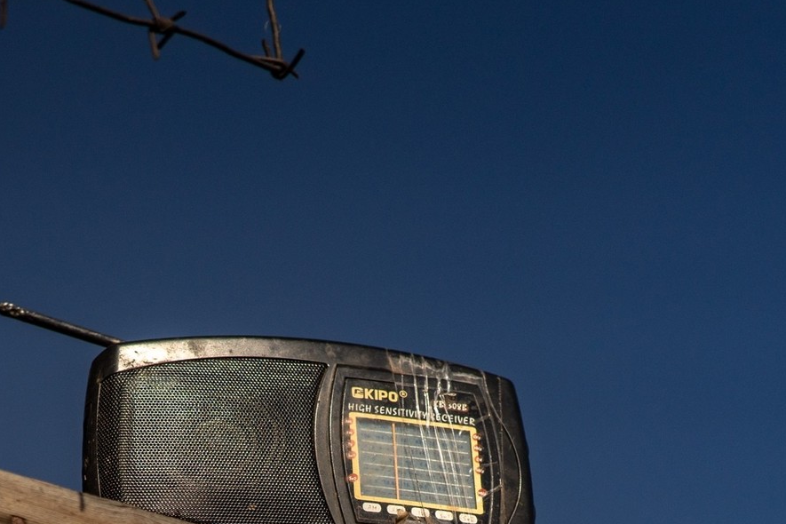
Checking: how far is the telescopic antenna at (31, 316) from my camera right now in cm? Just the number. 117.1
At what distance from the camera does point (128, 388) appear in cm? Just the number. 113.8
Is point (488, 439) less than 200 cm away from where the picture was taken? yep
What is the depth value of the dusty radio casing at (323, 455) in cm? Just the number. 113.7
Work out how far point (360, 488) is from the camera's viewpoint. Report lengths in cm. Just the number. 113.3
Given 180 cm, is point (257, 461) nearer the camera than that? yep
